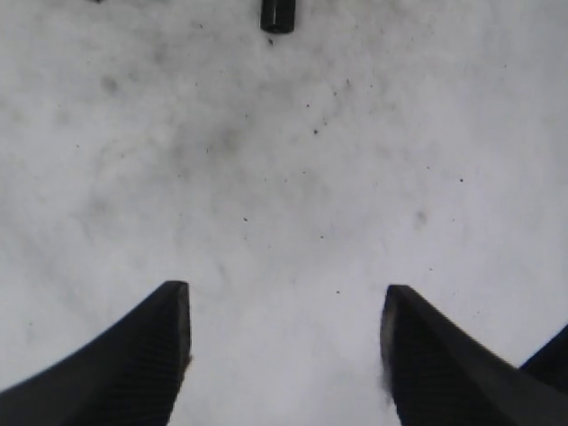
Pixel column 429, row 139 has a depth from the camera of 10.0 in.
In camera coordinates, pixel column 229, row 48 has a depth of 9.0 in.
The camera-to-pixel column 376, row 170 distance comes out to 9.9 in.
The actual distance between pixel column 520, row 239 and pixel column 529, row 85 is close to 3.6 in.
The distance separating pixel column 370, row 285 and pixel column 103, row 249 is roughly 5.8 in.
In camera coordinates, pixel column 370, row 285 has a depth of 10.1 in.
